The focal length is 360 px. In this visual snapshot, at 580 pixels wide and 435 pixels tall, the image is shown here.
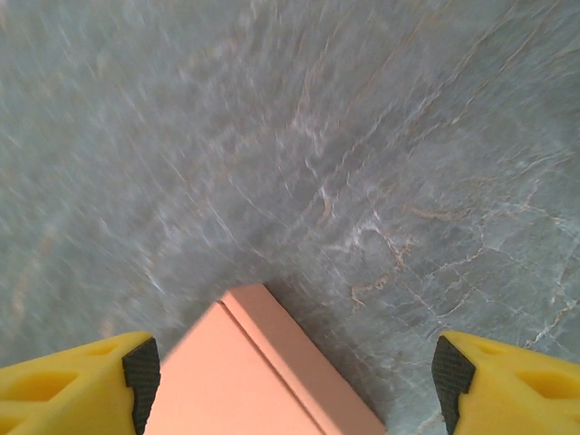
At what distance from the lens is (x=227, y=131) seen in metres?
0.23

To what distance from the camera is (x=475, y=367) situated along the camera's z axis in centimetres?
7.2

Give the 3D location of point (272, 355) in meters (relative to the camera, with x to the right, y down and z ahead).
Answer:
(-0.010, 0.066, 0.164)

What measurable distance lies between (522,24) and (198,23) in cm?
19.2

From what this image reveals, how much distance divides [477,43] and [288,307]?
0.554 feet

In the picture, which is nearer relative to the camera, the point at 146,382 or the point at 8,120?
the point at 146,382

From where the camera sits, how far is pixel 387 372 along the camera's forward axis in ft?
0.59

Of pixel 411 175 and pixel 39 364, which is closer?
pixel 39 364

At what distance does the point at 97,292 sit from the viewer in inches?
10.58

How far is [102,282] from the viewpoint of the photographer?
0.876ft

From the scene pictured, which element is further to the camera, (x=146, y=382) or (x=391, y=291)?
(x=391, y=291)

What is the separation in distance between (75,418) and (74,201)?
0.27 meters

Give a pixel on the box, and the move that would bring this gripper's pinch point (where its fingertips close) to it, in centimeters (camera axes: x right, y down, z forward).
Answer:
[258, 376], offset (-1.7, 4.1, 7.3)

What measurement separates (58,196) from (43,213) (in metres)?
0.02

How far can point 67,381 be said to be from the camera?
0.07 m

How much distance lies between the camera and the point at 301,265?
0.20 metres

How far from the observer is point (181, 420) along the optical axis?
0.18m

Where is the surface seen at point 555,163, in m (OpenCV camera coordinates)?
(0.116, -0.023, 0.156)
